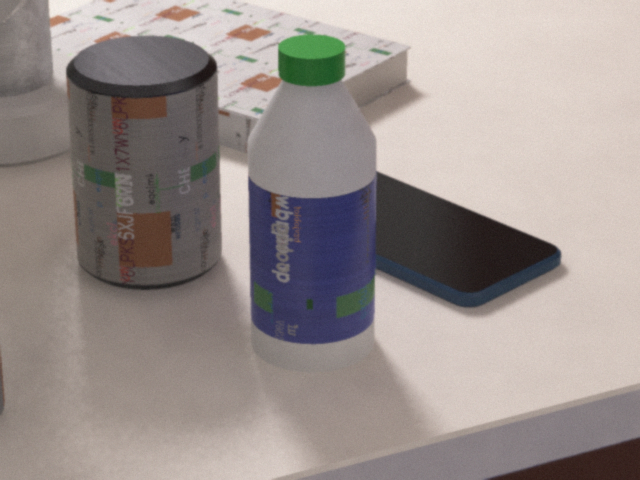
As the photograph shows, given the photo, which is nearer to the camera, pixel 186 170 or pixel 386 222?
pixel 186 170

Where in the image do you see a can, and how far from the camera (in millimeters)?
(145, 161), 997 millimeters

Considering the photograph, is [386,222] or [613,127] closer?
[386,222]

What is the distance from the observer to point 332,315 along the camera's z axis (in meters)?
0.948

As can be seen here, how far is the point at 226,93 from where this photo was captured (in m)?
1.201

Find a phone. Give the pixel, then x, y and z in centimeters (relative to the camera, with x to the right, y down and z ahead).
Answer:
[453, 246], at (6.8, 0.3, 105.7)

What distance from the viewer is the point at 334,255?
93.5cm

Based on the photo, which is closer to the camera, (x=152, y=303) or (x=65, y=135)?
(x=152, y=303)

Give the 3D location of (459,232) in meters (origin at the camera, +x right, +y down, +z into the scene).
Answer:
(0.072, -0.004, 1.072)

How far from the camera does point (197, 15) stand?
1316mm

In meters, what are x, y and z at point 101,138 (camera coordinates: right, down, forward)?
(-0.105, -0.049, 0.997)

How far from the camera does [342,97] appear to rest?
921 mm

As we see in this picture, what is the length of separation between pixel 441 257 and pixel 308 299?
0.124 metres

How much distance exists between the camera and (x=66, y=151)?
118.0cm

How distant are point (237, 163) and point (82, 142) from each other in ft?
0.579

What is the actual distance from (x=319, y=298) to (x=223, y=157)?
251 millimetres

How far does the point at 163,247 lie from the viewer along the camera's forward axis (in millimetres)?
1020

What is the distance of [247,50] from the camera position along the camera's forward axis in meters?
1.261

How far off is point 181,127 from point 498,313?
179mm
